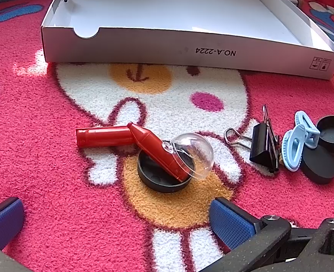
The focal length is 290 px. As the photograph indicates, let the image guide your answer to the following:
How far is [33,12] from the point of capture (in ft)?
0.99

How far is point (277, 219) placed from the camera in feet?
0.33

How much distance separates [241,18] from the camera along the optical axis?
35.1cm

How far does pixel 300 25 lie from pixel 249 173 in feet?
0.85

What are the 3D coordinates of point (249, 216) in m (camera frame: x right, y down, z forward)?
(0.035, 0.033, 0.112)

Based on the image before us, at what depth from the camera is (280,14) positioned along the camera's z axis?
1.212ft

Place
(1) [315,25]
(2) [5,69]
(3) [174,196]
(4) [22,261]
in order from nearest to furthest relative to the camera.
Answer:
(4) [22,261]
(3) [174,196]
(2) [5,69]
(1) [315,25]

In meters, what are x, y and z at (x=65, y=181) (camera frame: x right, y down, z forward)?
(-0.058, 0.027, 0.157)

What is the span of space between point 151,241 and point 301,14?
0.34 metres

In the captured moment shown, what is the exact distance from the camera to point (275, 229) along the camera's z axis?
0.304 ft

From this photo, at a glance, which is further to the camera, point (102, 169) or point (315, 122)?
point (315, 122)

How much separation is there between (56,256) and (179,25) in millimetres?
267

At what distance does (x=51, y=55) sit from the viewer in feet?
0.73

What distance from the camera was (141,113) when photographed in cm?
20.2

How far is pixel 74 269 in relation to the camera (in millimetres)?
122

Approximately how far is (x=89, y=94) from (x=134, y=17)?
145mm

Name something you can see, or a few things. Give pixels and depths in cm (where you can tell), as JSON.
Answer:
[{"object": "clear dome", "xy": [192, 154]}, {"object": "black cap", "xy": [158, 176], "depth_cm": 16.4}, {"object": "red whistle", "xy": [104, 135], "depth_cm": 17.3}]

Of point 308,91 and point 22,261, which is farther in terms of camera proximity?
point 308,91
